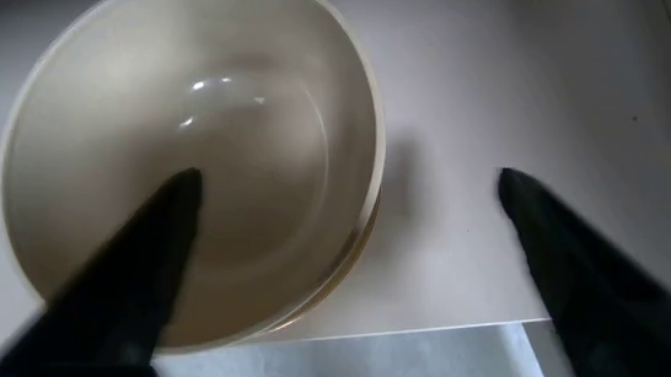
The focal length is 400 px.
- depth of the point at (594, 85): 0.227 metres
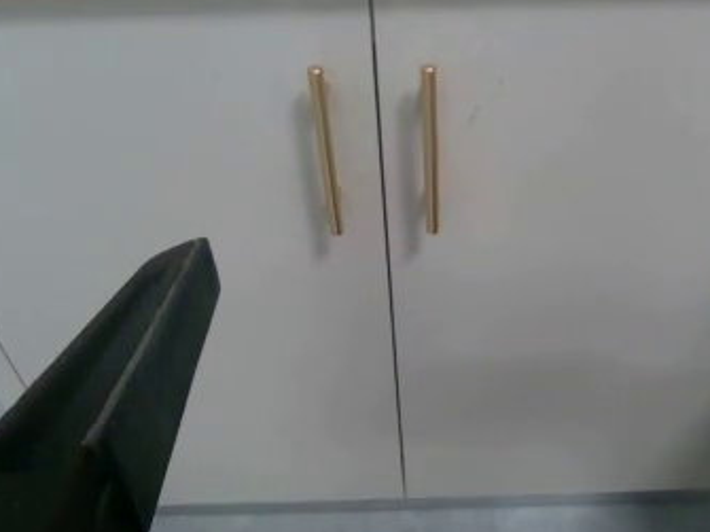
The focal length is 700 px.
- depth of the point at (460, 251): 0.613 metres
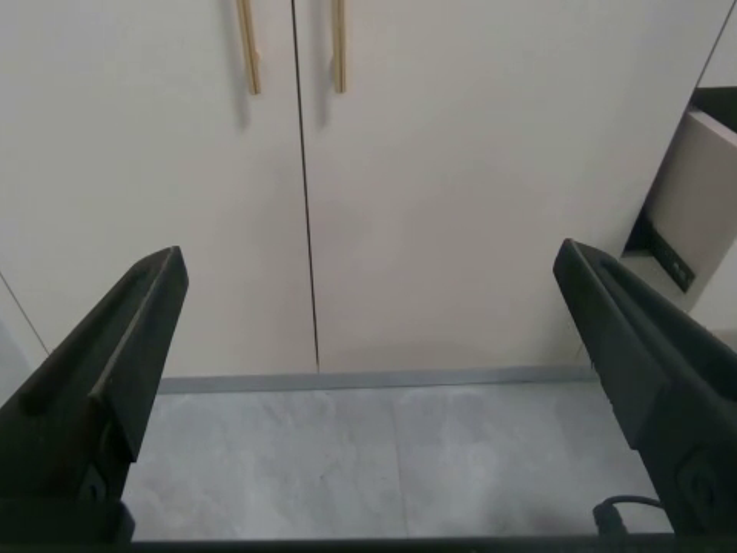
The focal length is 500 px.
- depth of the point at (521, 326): 0.735 metres
